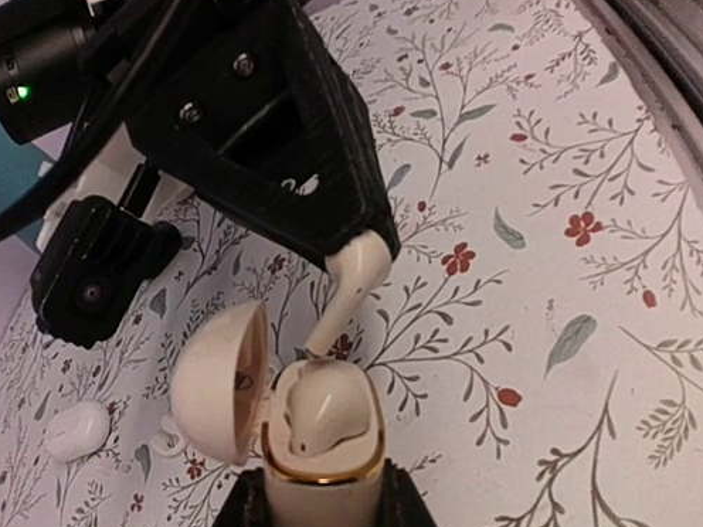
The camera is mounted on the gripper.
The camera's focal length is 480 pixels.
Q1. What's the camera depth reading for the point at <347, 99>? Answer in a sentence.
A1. It's 12.9 centimetres away.

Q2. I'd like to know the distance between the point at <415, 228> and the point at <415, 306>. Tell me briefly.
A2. Roughly 5.1 centimetres in a straight line.

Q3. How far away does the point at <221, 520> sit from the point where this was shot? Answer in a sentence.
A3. That's 7.0 centimetres.

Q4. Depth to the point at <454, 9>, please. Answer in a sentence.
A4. The depth is 40.2 centimetres.

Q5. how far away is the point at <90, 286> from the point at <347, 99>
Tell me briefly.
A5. Somewhere around 10.8 centimetres.

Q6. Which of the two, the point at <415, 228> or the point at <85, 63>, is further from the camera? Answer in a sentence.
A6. My answer is the point at <415, 228>.

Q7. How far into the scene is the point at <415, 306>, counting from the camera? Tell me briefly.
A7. Depth: 23.1 centimetres.

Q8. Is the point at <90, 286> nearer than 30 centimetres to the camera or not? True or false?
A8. true

